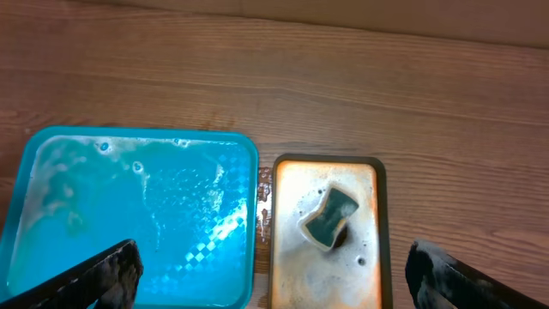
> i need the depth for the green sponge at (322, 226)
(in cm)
around 44.2 centimetres
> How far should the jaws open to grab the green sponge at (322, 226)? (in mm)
around 49 millimetres
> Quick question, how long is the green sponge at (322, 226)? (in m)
around 0.092 metres
